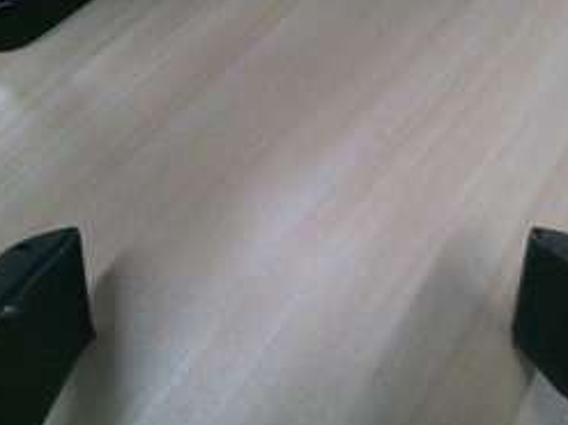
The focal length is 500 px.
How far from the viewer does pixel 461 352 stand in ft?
0.332

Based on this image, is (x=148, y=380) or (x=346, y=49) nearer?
(x=148, y=380)

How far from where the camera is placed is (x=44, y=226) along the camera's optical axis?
0.109 metres

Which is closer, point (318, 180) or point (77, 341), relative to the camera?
point (77, 341)

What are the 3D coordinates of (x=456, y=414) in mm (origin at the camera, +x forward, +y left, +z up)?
(95, -32, -38)

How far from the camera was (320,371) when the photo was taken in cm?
9.8

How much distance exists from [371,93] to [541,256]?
0.215 feet

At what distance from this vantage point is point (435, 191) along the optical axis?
0.390 feet

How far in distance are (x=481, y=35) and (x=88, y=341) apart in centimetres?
13.1

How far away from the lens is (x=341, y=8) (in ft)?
0.485

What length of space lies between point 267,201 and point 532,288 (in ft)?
0.184

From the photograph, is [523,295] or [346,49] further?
[346,49]

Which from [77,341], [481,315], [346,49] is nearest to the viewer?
[77,341]

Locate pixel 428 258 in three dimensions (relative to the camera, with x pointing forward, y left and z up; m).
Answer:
(0.111, -0.031, -0.010)

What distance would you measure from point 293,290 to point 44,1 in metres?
0.102

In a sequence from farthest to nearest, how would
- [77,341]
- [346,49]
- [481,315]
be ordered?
[346,49] → [481,315] → [77,341]

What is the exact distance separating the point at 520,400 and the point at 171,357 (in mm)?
68

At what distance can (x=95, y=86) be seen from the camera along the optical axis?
128 millimetres

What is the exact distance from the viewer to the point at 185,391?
0.307ft

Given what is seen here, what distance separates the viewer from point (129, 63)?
13.3 centimetres

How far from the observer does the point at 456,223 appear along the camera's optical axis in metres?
0.115

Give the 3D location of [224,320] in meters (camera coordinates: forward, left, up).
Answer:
(0.101, 0.012, -0.022)
